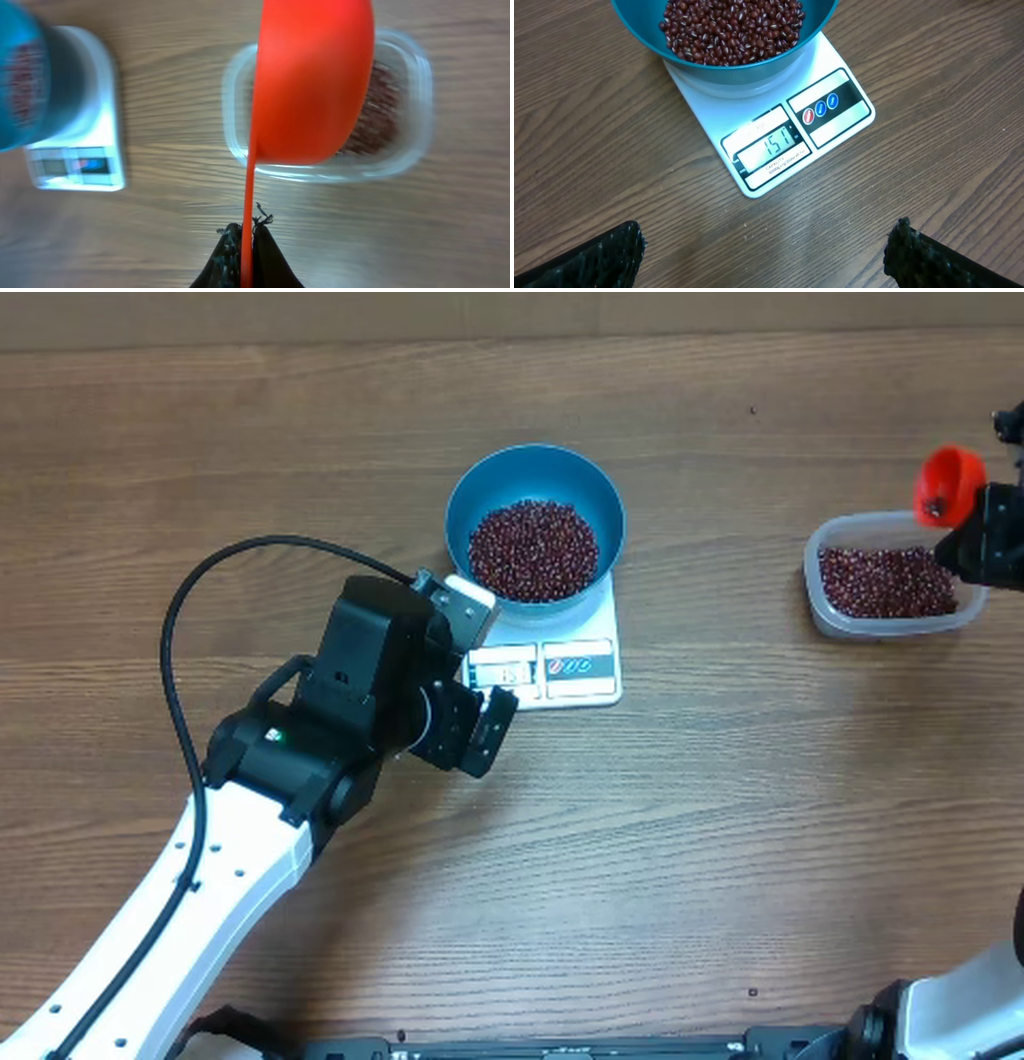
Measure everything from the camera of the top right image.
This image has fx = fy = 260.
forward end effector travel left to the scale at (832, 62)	0.195 m
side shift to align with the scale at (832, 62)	right: 0.063 m
